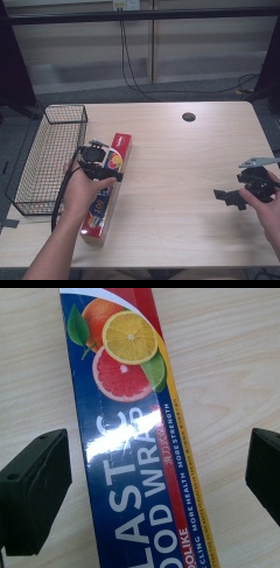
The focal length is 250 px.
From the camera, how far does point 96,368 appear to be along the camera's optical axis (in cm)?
12.3

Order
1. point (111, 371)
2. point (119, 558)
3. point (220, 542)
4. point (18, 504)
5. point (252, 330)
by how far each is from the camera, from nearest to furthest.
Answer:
point (18, 504), point (119, 558), point (111, 371), point (220, 542), point (252, 330)

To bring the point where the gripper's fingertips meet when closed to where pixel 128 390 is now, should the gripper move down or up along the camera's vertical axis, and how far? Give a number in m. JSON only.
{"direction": "up", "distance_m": 0.026}

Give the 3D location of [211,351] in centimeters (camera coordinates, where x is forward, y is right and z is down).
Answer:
(20.1, 5.6, -6.0)

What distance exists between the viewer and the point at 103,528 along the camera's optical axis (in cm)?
10.5

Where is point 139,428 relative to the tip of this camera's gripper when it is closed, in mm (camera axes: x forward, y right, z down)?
(4, -7, -7)

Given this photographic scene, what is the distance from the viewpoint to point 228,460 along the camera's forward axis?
180 millimetres

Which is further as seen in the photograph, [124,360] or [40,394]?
[40,394]

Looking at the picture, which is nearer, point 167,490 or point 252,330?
point 167,490

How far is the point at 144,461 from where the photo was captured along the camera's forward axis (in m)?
0.113

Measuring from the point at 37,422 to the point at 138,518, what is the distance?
0.098 metres

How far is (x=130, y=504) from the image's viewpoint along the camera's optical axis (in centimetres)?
10.8

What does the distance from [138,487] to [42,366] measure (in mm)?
116

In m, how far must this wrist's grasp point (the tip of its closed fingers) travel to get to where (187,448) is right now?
0.016

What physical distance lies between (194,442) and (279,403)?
7.9cm

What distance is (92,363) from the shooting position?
0.405 feet

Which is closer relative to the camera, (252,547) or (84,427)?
(84,427)

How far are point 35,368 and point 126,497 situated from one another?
0.117 m

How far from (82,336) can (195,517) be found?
0.333 feet

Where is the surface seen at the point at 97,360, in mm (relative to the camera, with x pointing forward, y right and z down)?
(124, -21, -33)

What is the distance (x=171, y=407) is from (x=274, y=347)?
143 millimetres

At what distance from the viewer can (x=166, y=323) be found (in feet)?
0.659

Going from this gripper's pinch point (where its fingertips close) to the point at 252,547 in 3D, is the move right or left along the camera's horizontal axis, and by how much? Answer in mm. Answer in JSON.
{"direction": "right", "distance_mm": 67}

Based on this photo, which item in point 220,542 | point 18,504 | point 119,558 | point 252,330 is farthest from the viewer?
point 252,330

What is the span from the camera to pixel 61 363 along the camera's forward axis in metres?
0.178

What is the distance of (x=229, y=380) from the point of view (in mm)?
197

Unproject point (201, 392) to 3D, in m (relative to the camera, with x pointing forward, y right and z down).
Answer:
(0.190, 0.046, -0.027)
